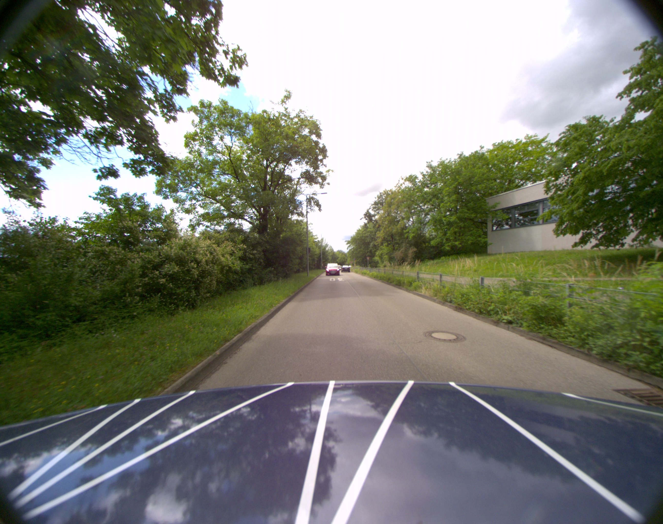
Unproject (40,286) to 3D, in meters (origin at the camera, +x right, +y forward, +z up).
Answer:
(-5.40, 4.30, -0.41)

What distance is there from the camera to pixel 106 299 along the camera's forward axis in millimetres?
4946

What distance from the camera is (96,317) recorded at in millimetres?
4683

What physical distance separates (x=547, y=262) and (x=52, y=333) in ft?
78.2

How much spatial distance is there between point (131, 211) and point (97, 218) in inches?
59.5

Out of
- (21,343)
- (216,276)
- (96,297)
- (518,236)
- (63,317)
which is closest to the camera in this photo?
(21,343)

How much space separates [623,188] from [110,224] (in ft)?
76.0

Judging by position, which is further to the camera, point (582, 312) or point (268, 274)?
point (268, 274)

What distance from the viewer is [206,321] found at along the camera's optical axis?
5.57 meters

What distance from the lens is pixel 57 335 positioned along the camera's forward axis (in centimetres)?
423

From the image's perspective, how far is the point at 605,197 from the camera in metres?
12.1

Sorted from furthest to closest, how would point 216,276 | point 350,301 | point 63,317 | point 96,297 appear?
point 350,301, point 216,276, point 96,297, point 63,317

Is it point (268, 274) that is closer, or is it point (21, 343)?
point (21, 343)

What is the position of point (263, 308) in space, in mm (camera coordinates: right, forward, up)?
(-2079, 6994, -1325)

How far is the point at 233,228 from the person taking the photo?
1293 centimetres

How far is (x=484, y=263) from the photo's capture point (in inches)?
849

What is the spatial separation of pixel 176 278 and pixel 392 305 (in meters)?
7.14

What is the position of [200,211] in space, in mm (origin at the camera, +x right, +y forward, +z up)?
(-9921, 17452, 3974)

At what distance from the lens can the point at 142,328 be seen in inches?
207

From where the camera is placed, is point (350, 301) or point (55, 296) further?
point (350, 301)

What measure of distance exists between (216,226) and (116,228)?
228 inches

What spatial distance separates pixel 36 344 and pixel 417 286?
37.8 feet

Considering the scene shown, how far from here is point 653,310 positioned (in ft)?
9.81
